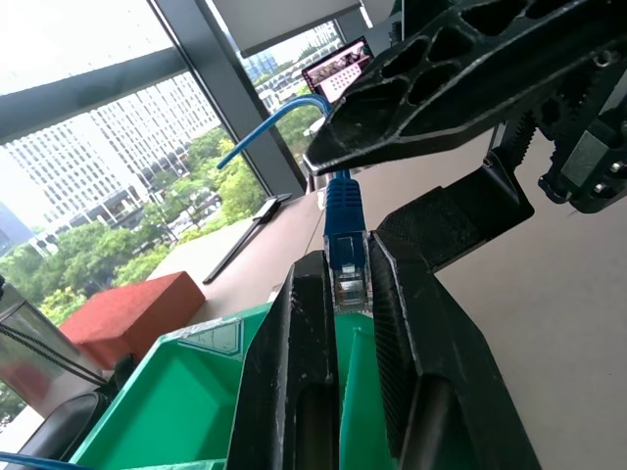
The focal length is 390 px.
sensor-to-pixel (190,442) distance ... 11.5 in
pixel (408,324)–pixel (336,243) distance ... 1.6 in
pixel (336,243) vs pixel (401,228) farther ... pixel (401,228)
pixel (337,207) depth value ... 4.3 in
farther one between pixel (408,324) and pixel (411,242) ... pixel (411,242)
pixel (409,338) depth from viewpoint ... 2.5 in
